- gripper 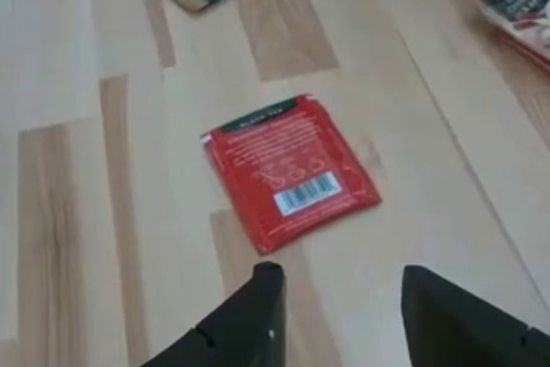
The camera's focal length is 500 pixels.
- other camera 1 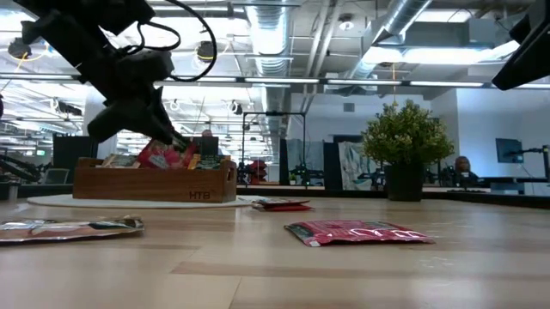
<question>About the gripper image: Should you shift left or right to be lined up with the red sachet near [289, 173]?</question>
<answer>left</answer>
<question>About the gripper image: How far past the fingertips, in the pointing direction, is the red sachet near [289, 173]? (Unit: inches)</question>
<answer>5 inches</answer>
